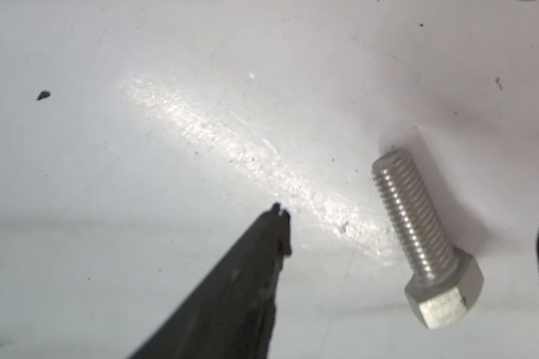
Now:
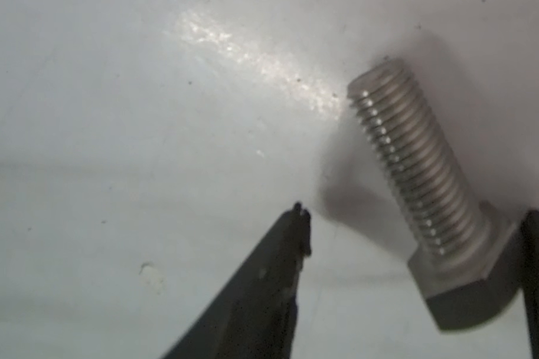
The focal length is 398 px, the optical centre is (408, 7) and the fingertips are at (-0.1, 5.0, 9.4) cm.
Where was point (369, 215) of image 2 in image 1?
[373, 259]
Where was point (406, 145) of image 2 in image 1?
[410, 204]
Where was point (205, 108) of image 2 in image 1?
[261, 178]
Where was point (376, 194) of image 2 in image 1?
[380, 244]
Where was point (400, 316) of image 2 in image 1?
[389, 339]
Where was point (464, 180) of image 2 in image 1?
[443, 230]
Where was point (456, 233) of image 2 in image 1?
[438, 263]
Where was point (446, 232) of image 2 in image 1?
[433, 262]
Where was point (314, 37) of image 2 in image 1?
[347, 131]
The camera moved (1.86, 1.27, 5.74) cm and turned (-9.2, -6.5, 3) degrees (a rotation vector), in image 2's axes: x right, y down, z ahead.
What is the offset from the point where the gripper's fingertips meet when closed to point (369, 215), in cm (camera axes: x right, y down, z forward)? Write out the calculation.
Match in image 1: (373, 259)
Lens distortion: small
Without the rotation = (373, 259) rotated by (9.2, 6.5, -3) degrees = (430, 177)
Parallax in x = 430 - 369 = 61 px
Pixels from centre = 430 - 408 = 22 px
Depth = (focal length * move right - pixels from centre * move ahead) / parallax = (398 * 1.86 - 22 * 5.74) / 61 = (740.28 - 126.28) / 61 = 614 / 61 = 10.1 cm
Right of the camera ~ -1.0 cm
Down from the camera ~ 5.0 cm
From the fingertips = (right, down, depth) - fingertips = (-1.0, 5.0, 10.1) - (-0.1, 5.0, 9.4) = (-0.9, 0.0, 0.7) cm
Between the fingers? maybe
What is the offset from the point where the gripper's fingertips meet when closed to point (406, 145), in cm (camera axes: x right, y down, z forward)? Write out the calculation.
Match in image 1: (410, 204)
Lens distortion: small
Without the rotation = (410, 204) rotated by (9.2, 6.5, -3) degrees = (462, 129)
Parallax in x = 462 - 406 = 56 px
Pixels from centre = 462 - 408 = 54 px
Depth = (focal length * move right - pixels from centre * move ahead) / parallax = (398 * 1.86 - 54 * 5.74) / 56 = (740.28 - 309.96) / 56 = 430.32 / 56 = 7.7 cm
Right of the camera ~ 0.0 cm
Down from the camera ~ 2.5 cm
From the fingertips = (right, down, depth) - fingertips = (0.0, 2.5, 7.7) - (-0.1, 5.0, 9.4) = (0.1, -2.5, -1.7) cm
Between the fingers? no
